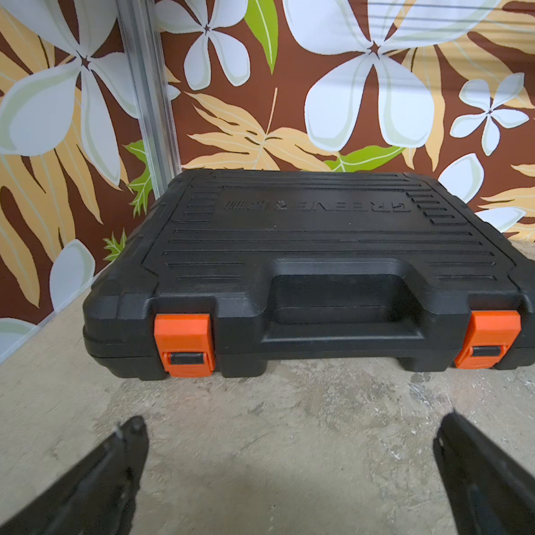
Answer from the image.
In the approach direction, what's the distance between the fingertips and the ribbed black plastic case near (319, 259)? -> Estimated 15.7 cm.
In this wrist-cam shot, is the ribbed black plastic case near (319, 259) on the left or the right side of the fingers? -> Right, no doubt.
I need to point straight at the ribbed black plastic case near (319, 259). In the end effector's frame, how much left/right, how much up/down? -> Shift 1.7 cm to the right and 2.0 cm down.
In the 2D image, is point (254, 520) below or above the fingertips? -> Point (254, 520) appears below the fingertips in the 2D image.
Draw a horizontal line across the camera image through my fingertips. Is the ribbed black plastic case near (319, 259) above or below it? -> In the camera image, the ribbed black plastic case near (319, 259) is above the fingertips.
